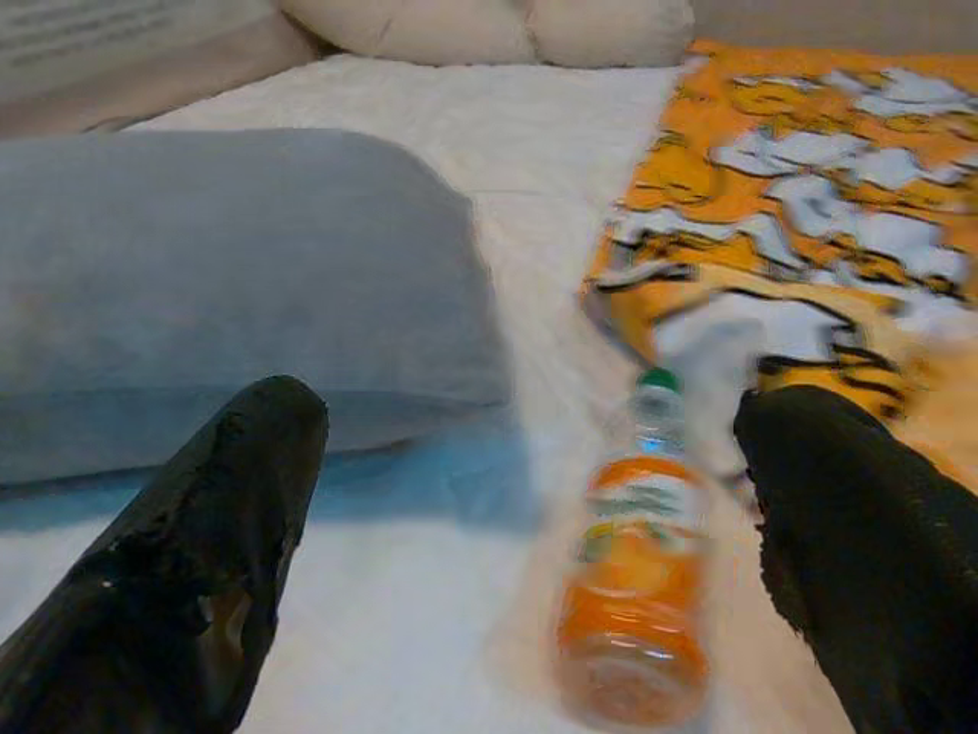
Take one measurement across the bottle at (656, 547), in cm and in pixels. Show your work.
Real span: about 5.1 cm
Endpoints: (577, 551), (702, 546)
Span in pixels = sqrt((702 - 577)^2 + (551 - 546)^2) = 125 px
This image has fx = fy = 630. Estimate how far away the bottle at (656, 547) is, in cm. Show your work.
Depth = focal length * real span / span in pixels = 630 * 5.1 / 125 = 25.7 cm
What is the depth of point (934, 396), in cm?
26.5
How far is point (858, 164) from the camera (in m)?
0.647
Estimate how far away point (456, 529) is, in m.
0.323
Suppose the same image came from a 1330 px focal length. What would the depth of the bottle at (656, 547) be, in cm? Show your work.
Depth = focal length * real span / span in pixels = 1330 * 5.1 / 125 = 54.3 cm
